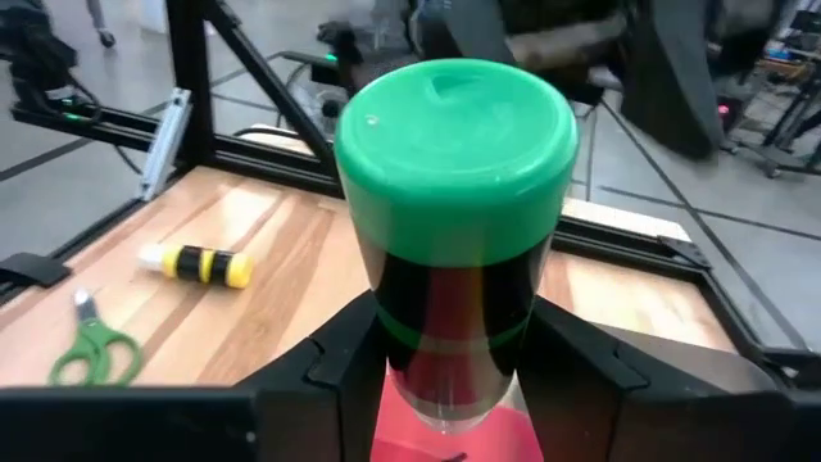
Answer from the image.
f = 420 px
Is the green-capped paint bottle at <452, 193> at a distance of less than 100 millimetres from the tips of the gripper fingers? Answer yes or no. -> Yes.
